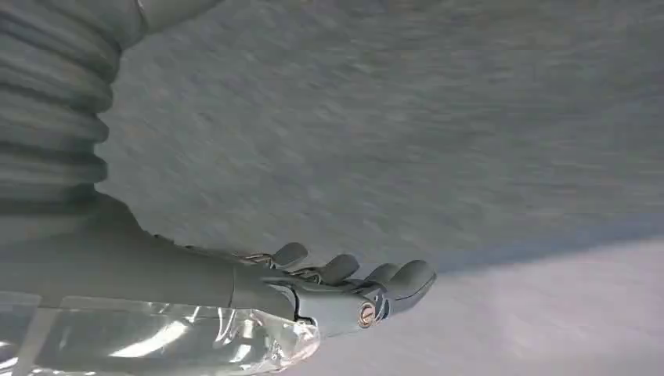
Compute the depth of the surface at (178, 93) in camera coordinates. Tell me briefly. In this image, the depth of the surface at (178, 93) is roughly 106.7 centimetres.
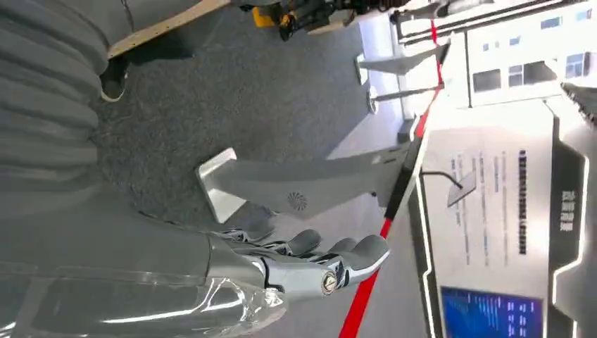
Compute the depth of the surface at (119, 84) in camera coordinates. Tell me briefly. In this image, the depth of the surface at (119, 84) is roughly 112.6 centimetres.
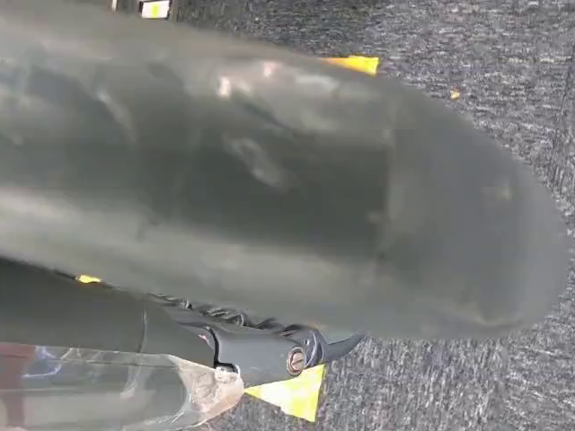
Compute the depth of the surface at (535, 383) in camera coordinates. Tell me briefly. In this image, the depth of the surface at (535, 383) is roughly 66.0 centimetres.
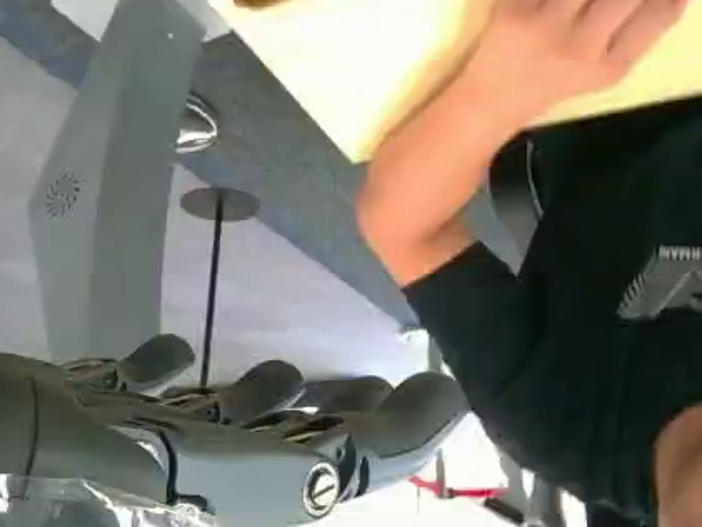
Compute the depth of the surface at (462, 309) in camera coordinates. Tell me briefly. In this image, the depth of the surface at (462, 309) is roughly 73.3 centimetres.
